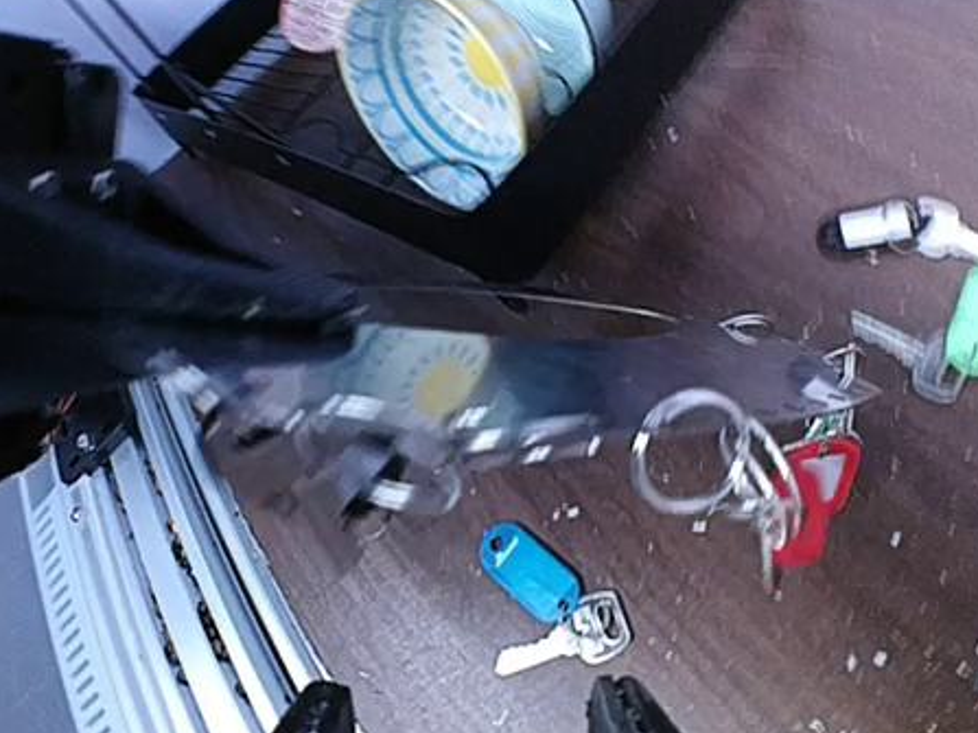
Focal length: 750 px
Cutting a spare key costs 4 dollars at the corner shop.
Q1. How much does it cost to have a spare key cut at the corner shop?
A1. It costs 4 dollars.

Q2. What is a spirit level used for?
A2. A spirit level is used to check whether a surface is perfectly horizontal or vertical.

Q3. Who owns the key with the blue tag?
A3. I can't tell from the photo who owns it.

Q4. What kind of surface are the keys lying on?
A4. They are lying on a dark brown surface that looks like wood.

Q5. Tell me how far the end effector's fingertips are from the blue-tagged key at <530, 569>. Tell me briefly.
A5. I estimate 18.9 cm.

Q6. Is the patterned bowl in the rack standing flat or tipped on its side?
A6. The patterned bowl is tipped on its side.

